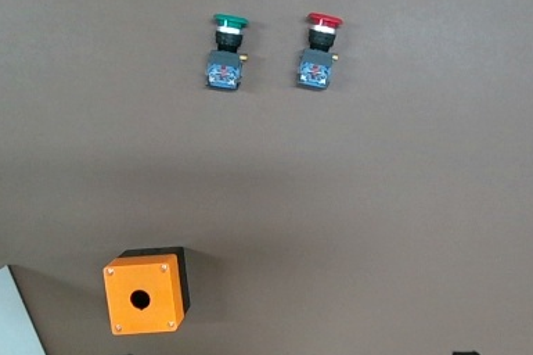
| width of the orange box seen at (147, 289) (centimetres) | 8.3 |
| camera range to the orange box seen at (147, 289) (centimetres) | 57.7 |
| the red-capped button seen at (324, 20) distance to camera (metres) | 0.575 |
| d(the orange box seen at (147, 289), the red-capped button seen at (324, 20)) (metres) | 0.347 |
